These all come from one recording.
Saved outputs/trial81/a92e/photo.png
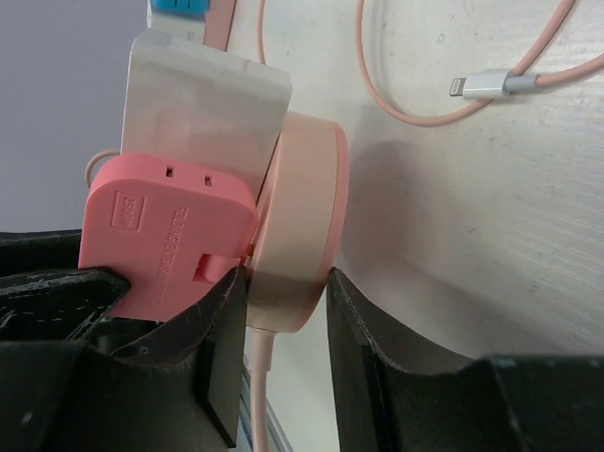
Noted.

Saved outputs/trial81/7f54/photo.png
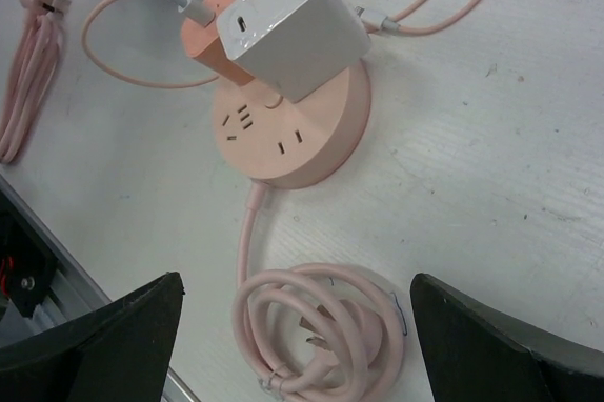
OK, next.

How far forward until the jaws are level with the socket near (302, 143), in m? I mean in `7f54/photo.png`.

It's 0.103 m.

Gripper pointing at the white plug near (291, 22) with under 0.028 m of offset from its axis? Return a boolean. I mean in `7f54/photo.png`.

false

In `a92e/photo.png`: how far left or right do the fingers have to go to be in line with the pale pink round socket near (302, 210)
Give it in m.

0.005 m to the right.

